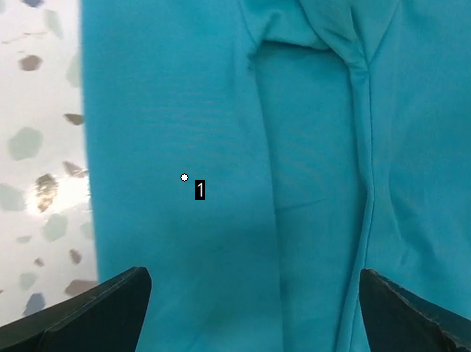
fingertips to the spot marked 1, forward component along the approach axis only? about 6.5 cm
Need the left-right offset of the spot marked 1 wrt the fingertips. left by 3.9 cm
